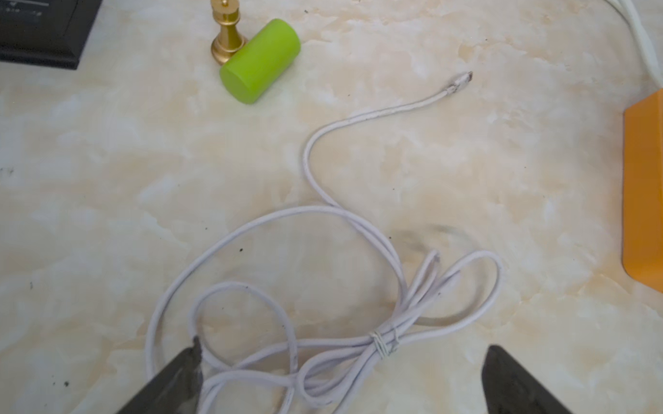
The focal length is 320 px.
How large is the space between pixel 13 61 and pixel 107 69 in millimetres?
56

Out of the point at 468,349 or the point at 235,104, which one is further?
the point at 235,104

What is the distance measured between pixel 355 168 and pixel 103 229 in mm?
157

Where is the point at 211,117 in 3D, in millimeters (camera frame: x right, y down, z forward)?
(-83, -59, 225)

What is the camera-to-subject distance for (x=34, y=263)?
0.18 metres

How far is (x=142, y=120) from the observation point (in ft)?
0.71

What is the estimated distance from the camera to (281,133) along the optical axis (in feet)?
0.75

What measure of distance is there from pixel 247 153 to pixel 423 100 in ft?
0.46

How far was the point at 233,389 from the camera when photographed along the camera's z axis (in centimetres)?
18.0

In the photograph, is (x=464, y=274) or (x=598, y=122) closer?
(x=464, y=274)

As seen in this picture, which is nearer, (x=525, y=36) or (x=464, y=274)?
(x=464, y=274)

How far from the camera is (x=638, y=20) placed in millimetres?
319

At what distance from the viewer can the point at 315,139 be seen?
22.8 cm

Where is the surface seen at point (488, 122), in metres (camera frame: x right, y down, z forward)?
(0.130, -0.065, 0.258)

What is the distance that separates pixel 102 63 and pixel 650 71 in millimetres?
490

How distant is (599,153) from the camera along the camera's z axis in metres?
0.26

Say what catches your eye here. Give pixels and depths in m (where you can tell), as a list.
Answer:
- thin white cable coil (384, 342)
- green cylinder (258, 61): 0.212 m

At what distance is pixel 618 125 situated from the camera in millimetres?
276
